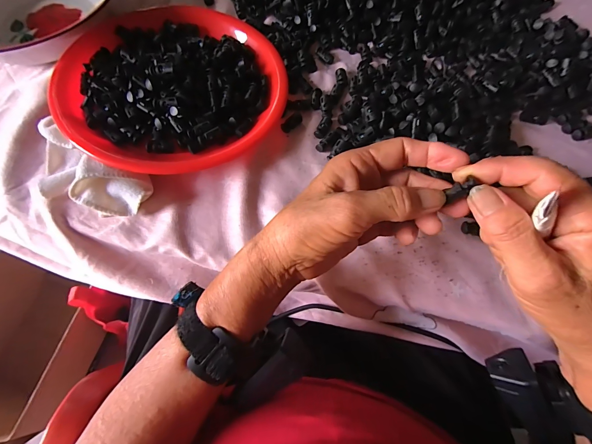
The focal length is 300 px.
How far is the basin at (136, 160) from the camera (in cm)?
35.3
